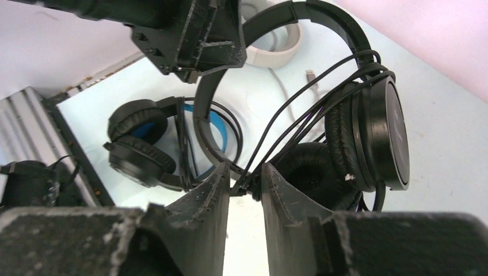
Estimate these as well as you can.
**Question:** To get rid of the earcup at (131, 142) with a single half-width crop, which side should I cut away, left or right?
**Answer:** left

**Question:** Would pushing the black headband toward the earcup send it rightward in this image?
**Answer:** no

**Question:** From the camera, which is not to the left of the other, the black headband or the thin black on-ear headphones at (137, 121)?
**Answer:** the black headband

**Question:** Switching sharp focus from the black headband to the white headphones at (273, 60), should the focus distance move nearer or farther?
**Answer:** farther

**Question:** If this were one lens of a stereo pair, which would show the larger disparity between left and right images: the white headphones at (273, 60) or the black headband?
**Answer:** the black headband

